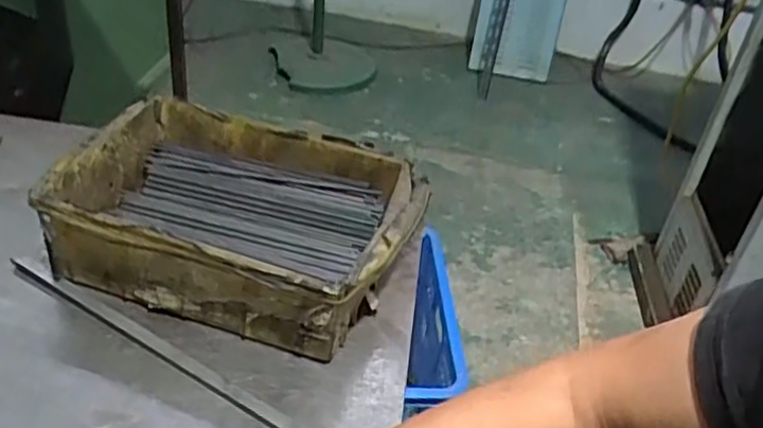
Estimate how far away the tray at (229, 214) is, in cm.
56.2
